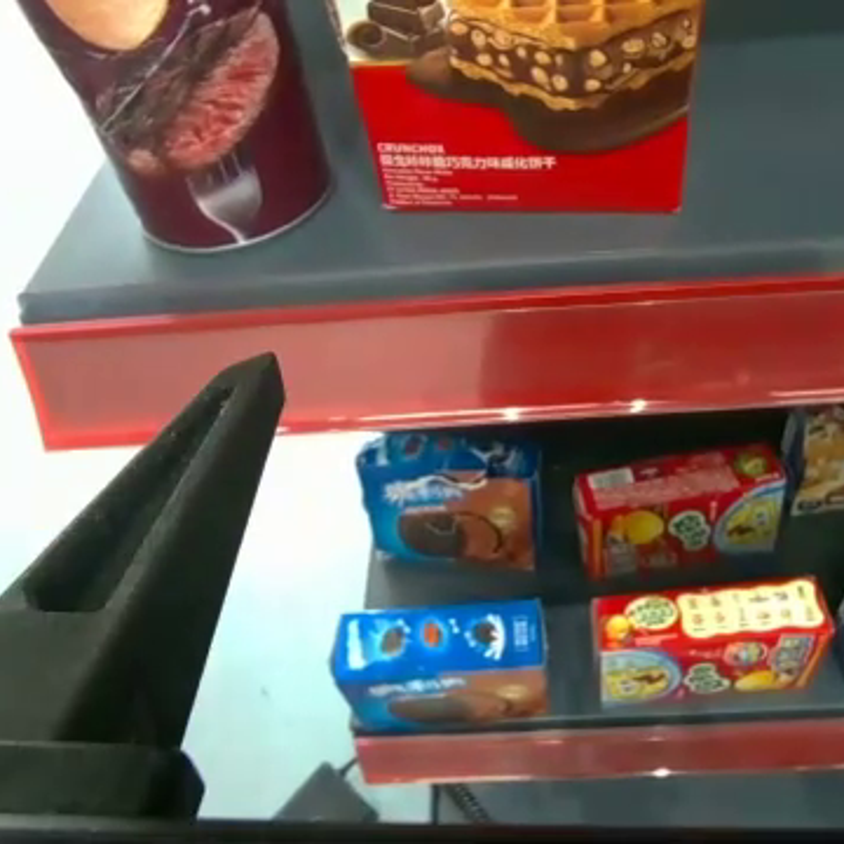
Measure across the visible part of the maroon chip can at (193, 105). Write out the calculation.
True size ~ 5.8 cm
Endpoints: (96, 131), (300, 78)
Size in the image = sqrt((300 - 96)**2 + (131 - 78)**2) = 211 px
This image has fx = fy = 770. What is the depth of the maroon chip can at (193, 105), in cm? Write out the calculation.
Distance from the camera = focal length * true size / size in the image = 770 * 5.8 / 211 = 21.2 cm
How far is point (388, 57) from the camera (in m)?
0.20
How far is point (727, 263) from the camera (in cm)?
21.7
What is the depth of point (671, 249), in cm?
21.8
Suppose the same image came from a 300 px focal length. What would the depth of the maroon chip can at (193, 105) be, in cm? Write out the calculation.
Distance from the camera = focal length * true size / size in the image = 300 * 5.8 / 211 = 8.2 cm
